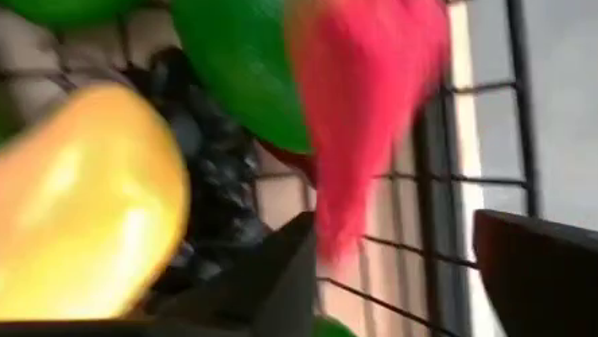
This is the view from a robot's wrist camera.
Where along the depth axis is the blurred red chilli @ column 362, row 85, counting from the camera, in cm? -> Its depth is about 8.7 cm.
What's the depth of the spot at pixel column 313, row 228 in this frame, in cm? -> Close to 9.4 cm.
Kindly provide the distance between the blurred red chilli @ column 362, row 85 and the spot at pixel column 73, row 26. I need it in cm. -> It's about 11.7 cm.
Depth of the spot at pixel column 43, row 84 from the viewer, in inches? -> 7.2 in or so.
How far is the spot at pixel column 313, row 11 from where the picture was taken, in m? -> About 0.090 m.
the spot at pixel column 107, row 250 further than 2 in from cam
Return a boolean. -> True
